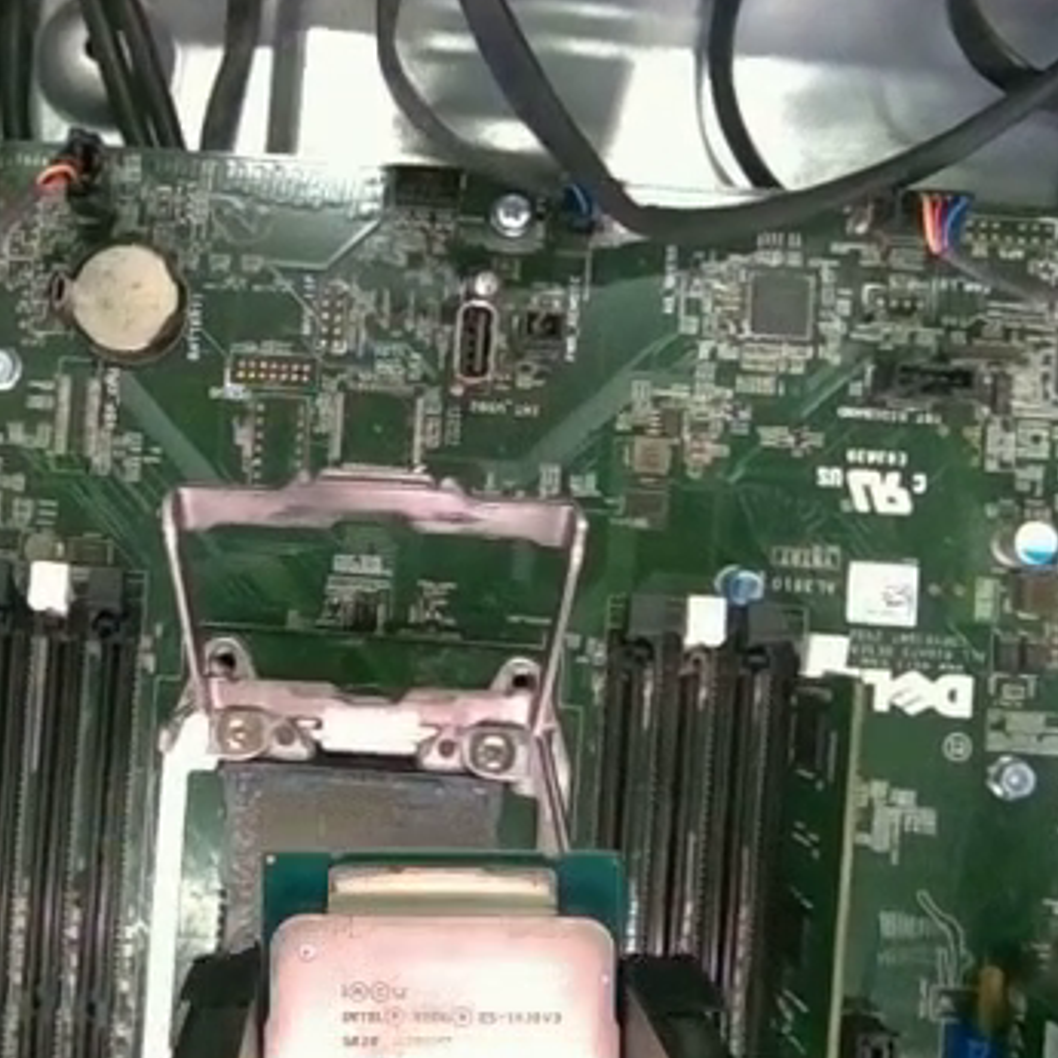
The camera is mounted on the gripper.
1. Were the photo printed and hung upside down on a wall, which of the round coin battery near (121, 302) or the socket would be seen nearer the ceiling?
The socket
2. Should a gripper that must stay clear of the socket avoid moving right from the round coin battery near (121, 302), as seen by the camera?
Yes
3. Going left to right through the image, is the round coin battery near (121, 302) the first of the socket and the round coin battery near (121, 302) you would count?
Yes
